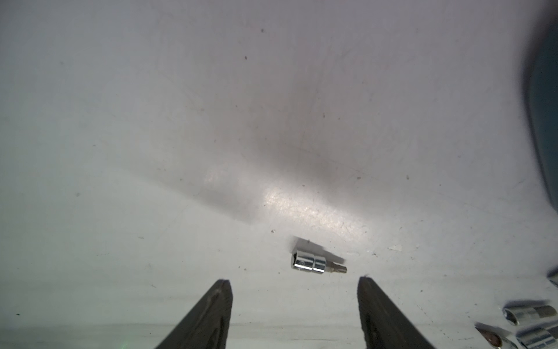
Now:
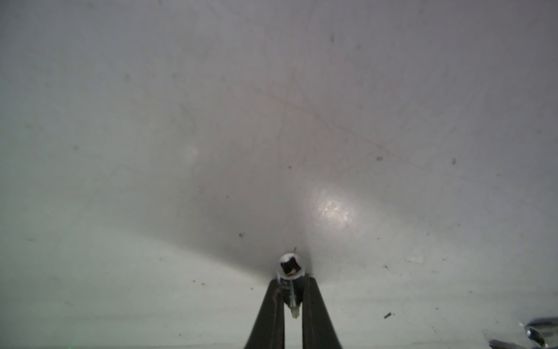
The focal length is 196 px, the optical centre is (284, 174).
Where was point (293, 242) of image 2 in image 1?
[307, 236]
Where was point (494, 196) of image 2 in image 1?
[441, 200]
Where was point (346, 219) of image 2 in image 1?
[342, 218]
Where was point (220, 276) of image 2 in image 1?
[256, 262]
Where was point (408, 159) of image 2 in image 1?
[377, 178]
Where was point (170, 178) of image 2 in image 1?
[231, 194]
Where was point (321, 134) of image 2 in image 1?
[321, 165]
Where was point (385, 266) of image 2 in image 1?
[374, 254]
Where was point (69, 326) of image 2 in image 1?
[149, 303]
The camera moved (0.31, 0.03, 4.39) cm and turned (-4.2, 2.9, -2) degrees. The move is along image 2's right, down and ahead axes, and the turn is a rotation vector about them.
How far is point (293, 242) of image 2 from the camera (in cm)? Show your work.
In image 1: (307, 236)
Lens distortion: small
Corrected for the turn = (307, 236) rotated by (4.2, -2.9, 2) degrees = (295, 221)
Shift in y = 221 - 242 = -21 px
Pixels from centre = 221 - 174 = 47 px
Depth = (focal length × move down - pixels from centre × move ahead) / shift = (196 × 0.03 - 47 × 4.39) / (-21) = (5.88 - 206.33) / (-21) = -200.45 / (-21) = 9.5 cm
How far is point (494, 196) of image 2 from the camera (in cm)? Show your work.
In image 1: (441, 200)
Lens distortion: small
Corrected for the turn = (441, 200) rotated by (4.2, -2.9, 2) degrees = (424, 190)
Shift in x = 424 - 494 = -70 px
Pixels from centre = 424 - 284 = 140 px
Depth = (focal length × move right - pixels from centre × move ahead) / shift = (196 × 0.31 - 140 × 4.39) / (-70) = (60.76 - 614.6) / (-70) = -553.84 / (-70) = 7.9 cm
